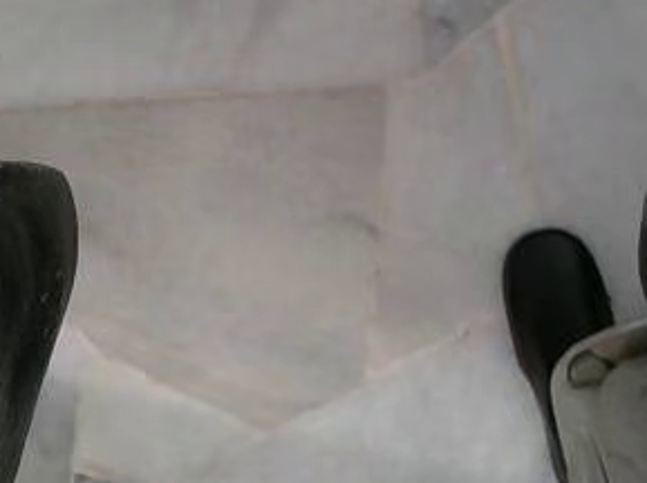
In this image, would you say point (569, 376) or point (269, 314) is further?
point (269, 314)

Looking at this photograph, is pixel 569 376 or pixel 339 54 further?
pixel 339 54

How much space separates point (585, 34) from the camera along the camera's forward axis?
0.657 m

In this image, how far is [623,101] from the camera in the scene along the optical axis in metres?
0.656

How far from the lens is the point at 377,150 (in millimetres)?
685

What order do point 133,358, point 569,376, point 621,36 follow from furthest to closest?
1. point 133,358
2. point 621,36
3. point 569,376

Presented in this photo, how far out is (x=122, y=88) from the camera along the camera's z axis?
71.3 cm

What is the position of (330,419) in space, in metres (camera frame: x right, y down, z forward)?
(0.005, 0.134, 0.709)

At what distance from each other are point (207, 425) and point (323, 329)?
0.120 meters

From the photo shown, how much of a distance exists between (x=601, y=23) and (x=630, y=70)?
0.040 meters

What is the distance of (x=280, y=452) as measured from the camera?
71.8 cm

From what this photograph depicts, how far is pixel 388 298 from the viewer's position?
69.4 centimetres

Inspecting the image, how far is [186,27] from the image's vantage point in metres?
0.701

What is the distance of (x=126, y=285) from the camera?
72.5 centimetres

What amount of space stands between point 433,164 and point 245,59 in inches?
6.53

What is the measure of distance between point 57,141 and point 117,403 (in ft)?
0.702

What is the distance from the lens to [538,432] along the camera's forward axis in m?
0.688

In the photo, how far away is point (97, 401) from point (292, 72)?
0.303 metres

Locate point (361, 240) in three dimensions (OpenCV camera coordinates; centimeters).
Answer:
(2.9, -0.1, 69.3)

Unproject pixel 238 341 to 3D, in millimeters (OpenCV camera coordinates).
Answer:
(-66, 76, 715)

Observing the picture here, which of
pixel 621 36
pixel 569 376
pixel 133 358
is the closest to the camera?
pixel 569 376

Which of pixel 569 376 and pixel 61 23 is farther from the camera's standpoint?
pixel 61 23

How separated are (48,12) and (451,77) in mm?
329
